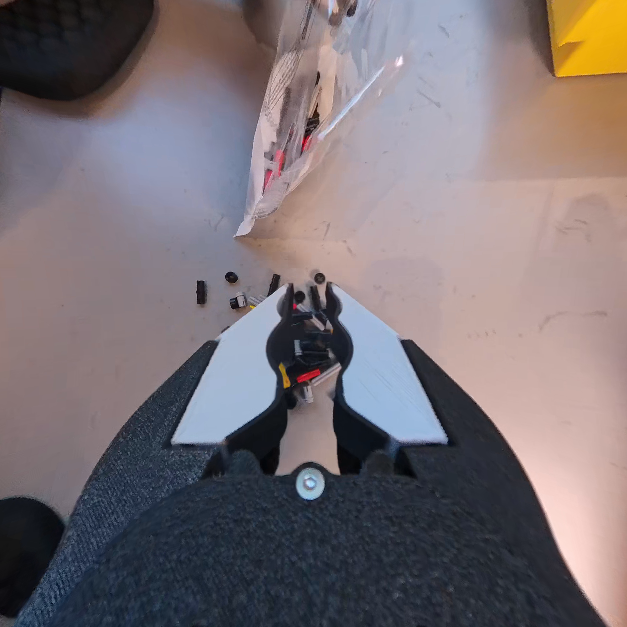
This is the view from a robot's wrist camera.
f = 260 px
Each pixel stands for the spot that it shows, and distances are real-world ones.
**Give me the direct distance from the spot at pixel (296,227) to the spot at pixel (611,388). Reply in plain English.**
I'd say 0.219 m.

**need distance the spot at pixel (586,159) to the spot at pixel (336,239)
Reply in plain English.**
0.175 m

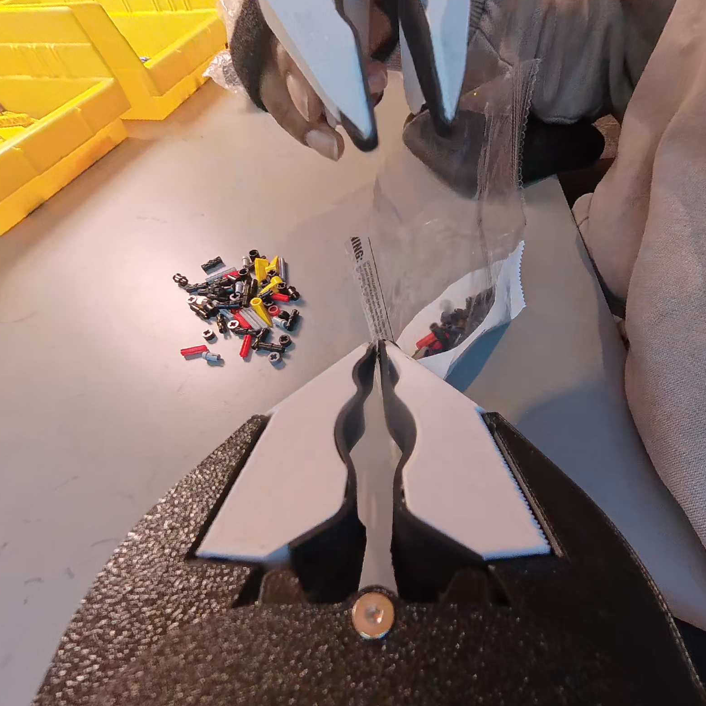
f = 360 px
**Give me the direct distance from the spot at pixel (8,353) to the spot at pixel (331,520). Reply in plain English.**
I'd say 0.305 m.

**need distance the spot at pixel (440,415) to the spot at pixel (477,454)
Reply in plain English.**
0.016 m

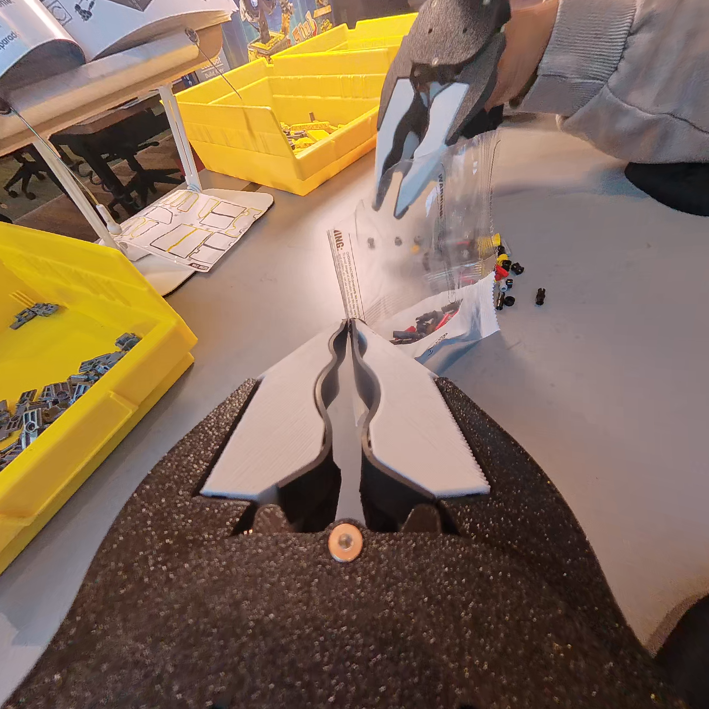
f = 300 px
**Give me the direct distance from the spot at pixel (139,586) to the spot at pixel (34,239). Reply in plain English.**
I'd say 0.303 m.

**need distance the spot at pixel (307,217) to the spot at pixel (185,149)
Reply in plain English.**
0.176 m

